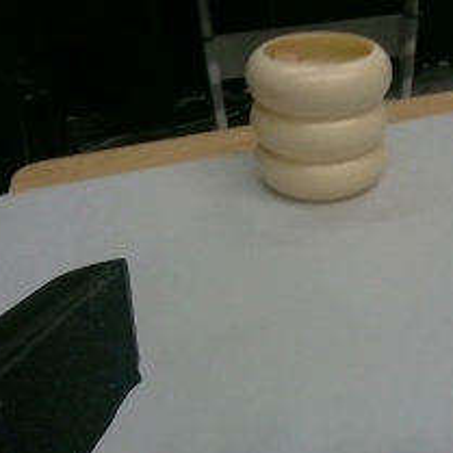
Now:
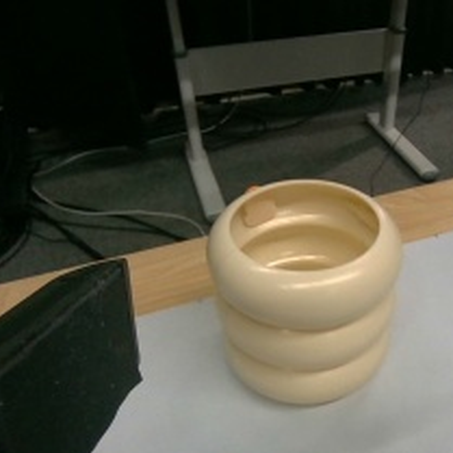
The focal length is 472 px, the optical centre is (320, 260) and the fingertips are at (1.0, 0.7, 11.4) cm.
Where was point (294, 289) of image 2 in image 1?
[309, 82]
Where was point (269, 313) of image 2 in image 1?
[290, 99]
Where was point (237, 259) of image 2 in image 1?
[268, 64]
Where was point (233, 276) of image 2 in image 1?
[264, 77]
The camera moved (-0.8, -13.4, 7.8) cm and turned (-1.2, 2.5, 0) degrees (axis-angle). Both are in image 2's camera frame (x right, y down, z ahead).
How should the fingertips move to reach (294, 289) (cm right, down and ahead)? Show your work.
Same point in image 1: (309, 82)
Lens distortion: small
Corrected for the turn = (309, 82) rotated by (1.2, -2.5, 0) degrees = (288, 70)
Shift in y = 70 - 289 = -219 px
Pixels from centre = 70 - 260 = -190 px
Depth = (focal length * move down - pixels from centre * move ahead) / shift = (472 * (-13.4) - (-190) * 7.8) / (-219) = (-6324.8 - (-1482)) / (-219) = -4842.8 / (-219) = 22.1 cm
Right of the camera = (x - centre x) * depth / focal length = (294 - 320) * 22.1 / 472 = -1.2 cm
Down from the camera = (y - centre y) * depth / focal length = (289 - 260) * 22.1 / 472 = 1.4 cm
Offset = (right, down, depth) - fingertips = (-1.2, 1.4, 22.1) - (1.0, 0.7, 11.4) = (-2.2, 0.7, 10.7) cm
Between the fingers? no
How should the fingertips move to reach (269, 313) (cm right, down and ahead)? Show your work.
Same point in image 1: (290, 99)
Lens distortion: small
Corrected for the turn = (290, 99) rotated by (1.2, -2.5, 0) degrees = (269, 87)
Shift in y = 87 - 313 = -226 px
Pixels from centre = 87 - 260 = -173 px
Depth = (focal length * move down - pixels from centre * move ahead) / shift = (472 * (-13.4) - (-173) * 7.8) / (-226) = (-6324.8 - (-1349.4)) / (-226) = -4975.4 / (-226) = 22.0 cm
Right of the camera = (x - centre x) * depth / focal length = (269 - 320) * 22.0 / 472 = -2.4 cm
Down from the camera = (y - centre y) * depth / focal length = (313 - 260) * 22.0 / 472 = 2.5 cm
Offset = (right, down, depth) - fingertips = (-2.4, 2.5, 22.0) - (1.0, 0.7, 11.4) = (-3.4, 1.8, 10.6) cm
Between the fingers? no
